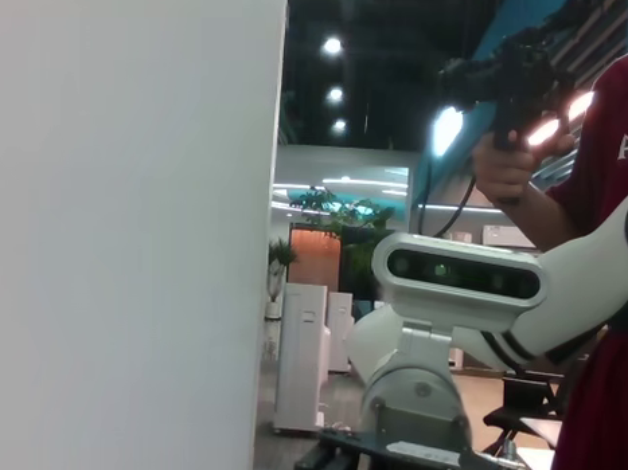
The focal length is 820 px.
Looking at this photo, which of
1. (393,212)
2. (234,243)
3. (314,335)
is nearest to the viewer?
(234,243)

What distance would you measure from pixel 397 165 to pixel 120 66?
6332 millimetres

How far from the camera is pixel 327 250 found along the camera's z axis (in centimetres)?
718.1

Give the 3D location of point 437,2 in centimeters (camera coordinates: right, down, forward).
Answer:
(81.4, -154.4, 553.9)

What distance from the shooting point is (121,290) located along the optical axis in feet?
2.64

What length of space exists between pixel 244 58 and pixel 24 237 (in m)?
0.28

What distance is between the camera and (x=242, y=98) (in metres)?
0.80

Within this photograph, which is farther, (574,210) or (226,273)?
(574,210)

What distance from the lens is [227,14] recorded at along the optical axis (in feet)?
2.61

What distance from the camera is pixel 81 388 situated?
0.81 meters

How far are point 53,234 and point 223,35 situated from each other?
0.851 feet

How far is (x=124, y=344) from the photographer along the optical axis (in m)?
0.81

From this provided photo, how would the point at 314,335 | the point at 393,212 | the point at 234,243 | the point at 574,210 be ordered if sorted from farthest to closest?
1. the point at 393,212
2. the point at 314,335
3. the point at 574,210
4. the point at 234,243

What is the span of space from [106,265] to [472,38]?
560.5 centimetres

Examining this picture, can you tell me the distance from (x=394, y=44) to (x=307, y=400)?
3.03m

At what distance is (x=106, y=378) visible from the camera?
80.6 centimetres

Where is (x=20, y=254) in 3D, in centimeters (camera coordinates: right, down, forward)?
(-29.4, 2.0, 81.4)

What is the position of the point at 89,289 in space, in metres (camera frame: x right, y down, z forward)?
(-0.224, 0.054, 0.808)

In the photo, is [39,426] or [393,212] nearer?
[39,426]

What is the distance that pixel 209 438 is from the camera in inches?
31.39

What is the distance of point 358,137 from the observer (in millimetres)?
6962

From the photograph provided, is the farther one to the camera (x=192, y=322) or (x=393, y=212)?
(x=393, y=212)
